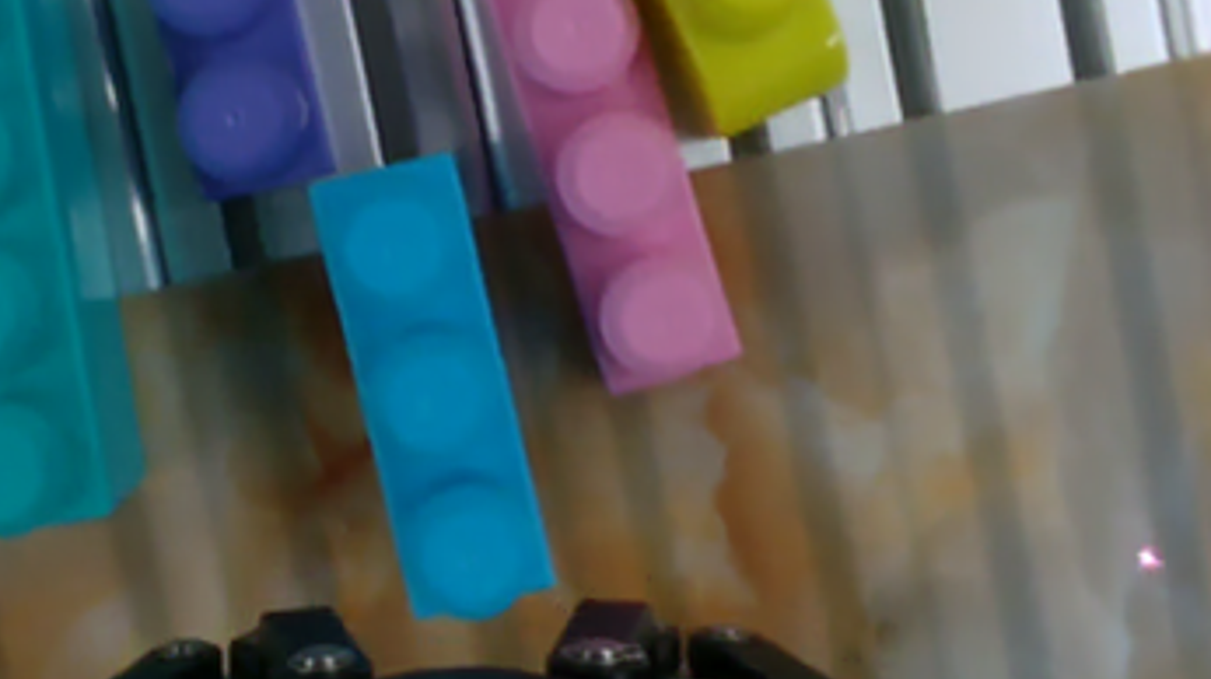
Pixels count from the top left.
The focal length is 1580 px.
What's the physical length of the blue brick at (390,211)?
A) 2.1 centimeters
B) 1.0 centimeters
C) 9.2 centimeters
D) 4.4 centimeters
C
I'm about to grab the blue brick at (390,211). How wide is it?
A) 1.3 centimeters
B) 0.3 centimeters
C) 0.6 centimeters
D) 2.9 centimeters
D
